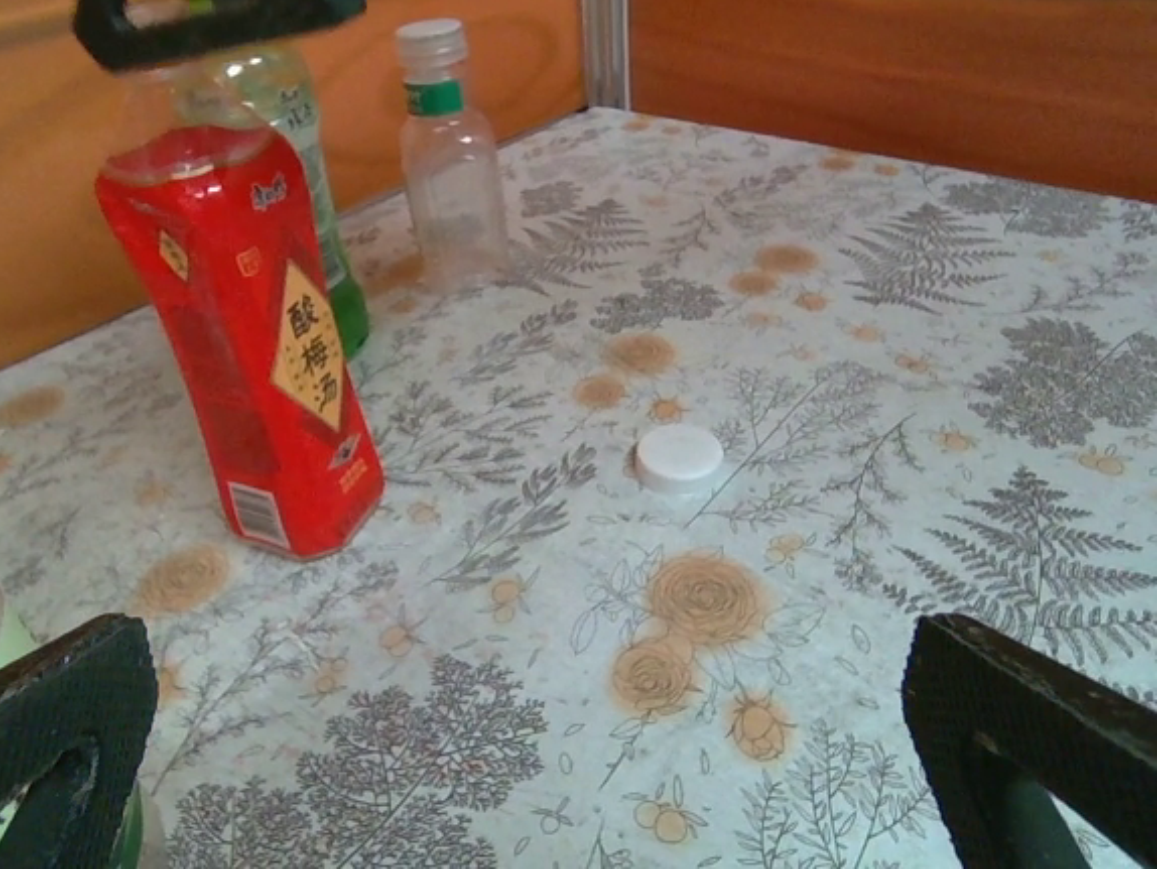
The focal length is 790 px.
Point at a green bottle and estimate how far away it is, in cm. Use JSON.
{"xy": [267, 73], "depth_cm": 37.6}
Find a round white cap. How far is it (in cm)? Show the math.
Position in the image: (680, 456)
Opposite edges: (635, 458), (722, 458)
Span in the image = 722 - 635 = 87 px
True span ≈ 3.9 cm
Distance from the camera = focal length * true span / span in the image = 790 * 3.9 / 87 = 35.4 cm
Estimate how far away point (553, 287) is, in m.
0.518
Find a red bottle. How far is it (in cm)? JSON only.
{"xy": [204, 198], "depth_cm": 24.7}
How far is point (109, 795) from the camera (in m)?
0.086
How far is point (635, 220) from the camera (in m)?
0.590
